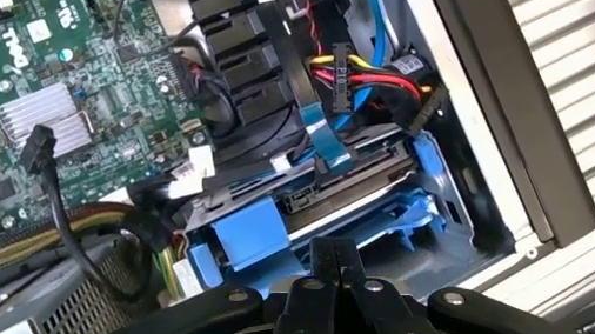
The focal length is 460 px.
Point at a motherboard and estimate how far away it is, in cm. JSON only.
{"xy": [32, 58], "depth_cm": 30.8}
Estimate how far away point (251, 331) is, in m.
0.098
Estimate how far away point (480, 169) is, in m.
0.196
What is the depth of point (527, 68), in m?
0.199
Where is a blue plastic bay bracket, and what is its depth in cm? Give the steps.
Pixel: (251, 234)
Opposite edges: (223, 247), (282, 219)
Span in pixels = sqrt((282 - 223)^2 + (247 - 219)^2) = 65 px
Actual span: about 2.6 cm
Distance from the camera = focal length * actual span / span in pixels = 460 * 2.6 / 65 = 18.4 cm
